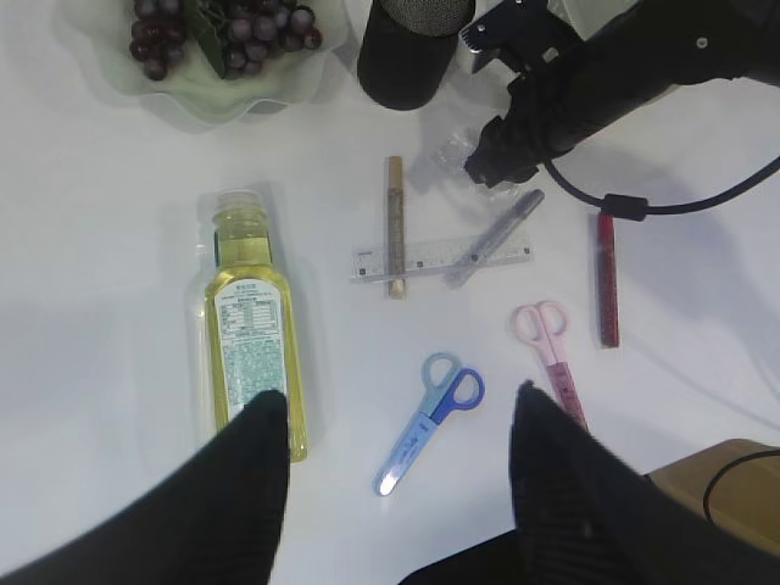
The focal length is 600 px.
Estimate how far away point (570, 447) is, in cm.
9.3
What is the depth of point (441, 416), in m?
0.474
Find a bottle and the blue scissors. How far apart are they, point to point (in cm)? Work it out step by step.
Bottle: at (252, 346), depth ~ 40.5 cm
Blue scissors: at (440, 402), depth ~ 47.9 cm
Offset across the image ~ 14.3 cm
Depth offset = 47.9 - 40.5 = 7.4 cm
Straight-line distance = sqrt(offset across the image**2 + depth offset**2) = sqrt(14.3**2 + 7.4**2) = 16.1 cm
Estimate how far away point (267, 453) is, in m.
0.100
